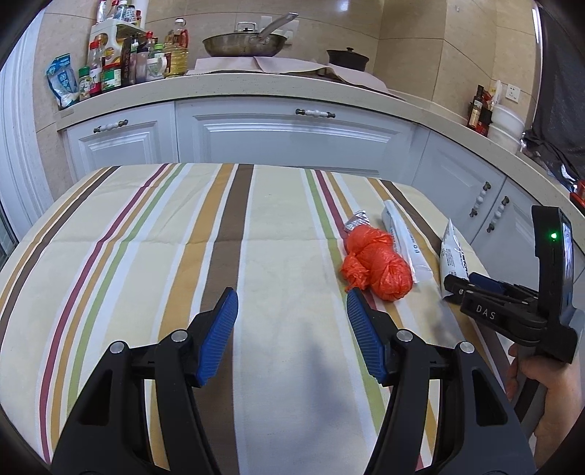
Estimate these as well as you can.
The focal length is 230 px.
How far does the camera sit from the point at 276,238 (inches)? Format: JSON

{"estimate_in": 10.0}

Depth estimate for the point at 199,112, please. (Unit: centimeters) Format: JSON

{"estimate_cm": 50.0}

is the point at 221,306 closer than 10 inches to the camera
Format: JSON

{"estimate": true}

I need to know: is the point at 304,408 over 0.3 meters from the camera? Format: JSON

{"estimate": false}

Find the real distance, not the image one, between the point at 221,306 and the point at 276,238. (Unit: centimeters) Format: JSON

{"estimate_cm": 15.8}

